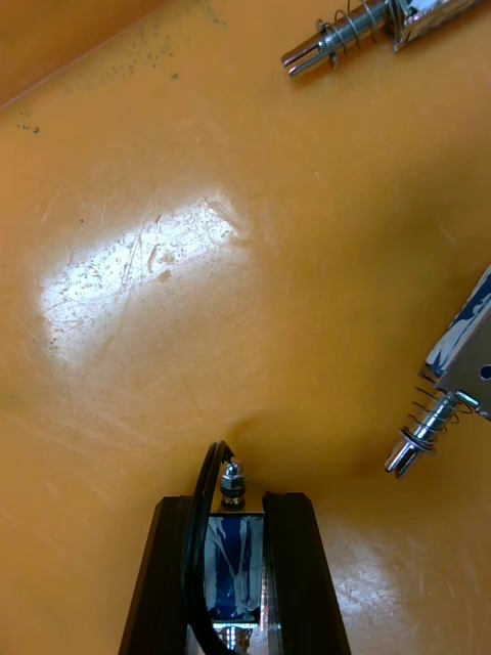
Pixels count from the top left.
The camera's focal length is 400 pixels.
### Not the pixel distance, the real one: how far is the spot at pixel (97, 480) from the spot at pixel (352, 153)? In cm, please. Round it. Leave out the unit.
11

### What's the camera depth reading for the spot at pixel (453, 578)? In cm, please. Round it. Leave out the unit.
10

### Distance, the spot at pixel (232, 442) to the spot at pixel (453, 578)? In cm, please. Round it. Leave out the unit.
6

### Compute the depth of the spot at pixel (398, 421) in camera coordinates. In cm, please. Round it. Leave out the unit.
10

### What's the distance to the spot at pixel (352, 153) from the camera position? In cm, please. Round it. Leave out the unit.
9

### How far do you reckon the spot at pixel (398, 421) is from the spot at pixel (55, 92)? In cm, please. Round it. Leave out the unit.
12

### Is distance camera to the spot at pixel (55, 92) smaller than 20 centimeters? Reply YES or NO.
YES

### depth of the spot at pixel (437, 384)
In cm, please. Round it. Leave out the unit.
8

